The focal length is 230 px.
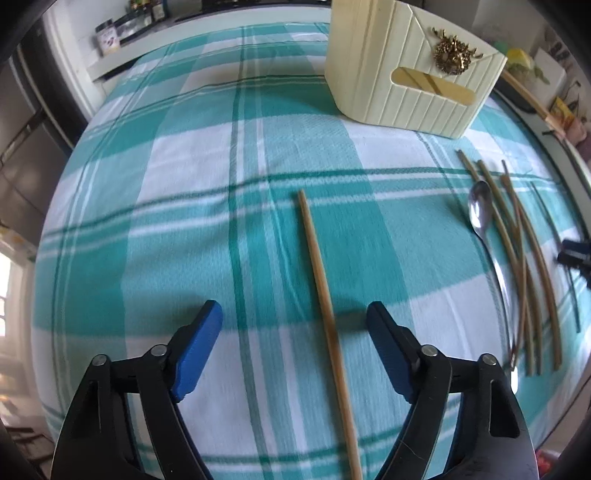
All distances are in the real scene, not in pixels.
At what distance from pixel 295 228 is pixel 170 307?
89 millimetres

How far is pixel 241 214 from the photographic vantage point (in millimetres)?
141

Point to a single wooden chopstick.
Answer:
(320, 266)

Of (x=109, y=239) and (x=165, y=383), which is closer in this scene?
(x=165, y=383)

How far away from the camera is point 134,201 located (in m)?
0.146

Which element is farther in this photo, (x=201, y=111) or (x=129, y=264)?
(x=201, y=111)

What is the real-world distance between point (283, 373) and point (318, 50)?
423 millimetres

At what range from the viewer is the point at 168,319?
113 mm

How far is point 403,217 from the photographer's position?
144 mm

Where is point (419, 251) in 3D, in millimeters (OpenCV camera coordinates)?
(83, 5, 134)

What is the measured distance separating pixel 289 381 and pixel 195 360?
5.1 centimetres

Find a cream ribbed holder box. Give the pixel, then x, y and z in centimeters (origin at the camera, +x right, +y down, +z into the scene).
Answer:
[406,78], at (9.3, -13.7, 13.3)

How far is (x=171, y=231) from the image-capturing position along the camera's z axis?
0.136 metres

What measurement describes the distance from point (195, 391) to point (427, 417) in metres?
0.111

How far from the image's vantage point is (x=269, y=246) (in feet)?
0.436

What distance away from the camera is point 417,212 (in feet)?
0.481

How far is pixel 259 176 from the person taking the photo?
0.154m

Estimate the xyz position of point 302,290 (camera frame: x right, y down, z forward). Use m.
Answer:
(0.005, 0.025, 0.123)
